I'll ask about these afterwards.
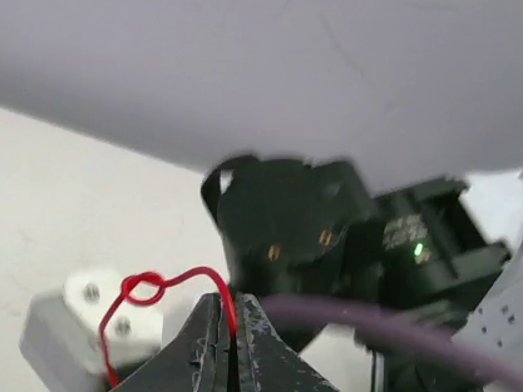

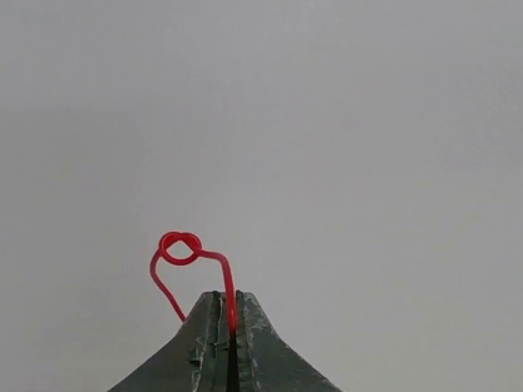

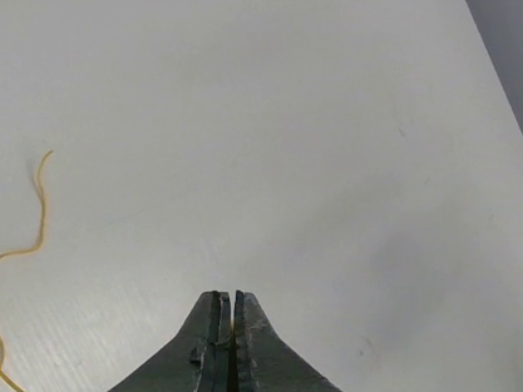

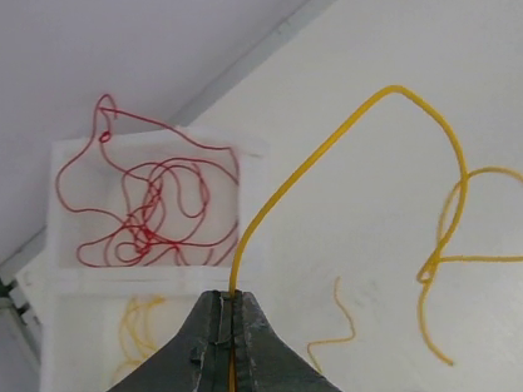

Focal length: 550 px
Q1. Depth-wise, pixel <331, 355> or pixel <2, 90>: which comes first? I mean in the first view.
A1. pixel <331, 355>

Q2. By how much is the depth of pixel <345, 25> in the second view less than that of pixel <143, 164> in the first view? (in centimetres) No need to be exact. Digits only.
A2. 55

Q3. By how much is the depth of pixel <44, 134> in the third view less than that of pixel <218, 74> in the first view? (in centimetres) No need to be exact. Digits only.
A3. 31

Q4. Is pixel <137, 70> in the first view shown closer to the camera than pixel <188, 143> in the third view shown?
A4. no

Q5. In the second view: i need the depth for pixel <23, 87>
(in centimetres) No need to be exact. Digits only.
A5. 21

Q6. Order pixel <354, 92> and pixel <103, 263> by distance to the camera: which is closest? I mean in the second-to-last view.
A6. pixel <103, 263>

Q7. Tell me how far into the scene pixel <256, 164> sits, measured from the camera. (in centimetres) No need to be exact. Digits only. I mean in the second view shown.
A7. 25

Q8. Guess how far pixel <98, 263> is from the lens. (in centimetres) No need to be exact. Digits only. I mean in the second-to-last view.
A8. 40

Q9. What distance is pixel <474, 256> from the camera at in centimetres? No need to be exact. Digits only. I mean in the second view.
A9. 30

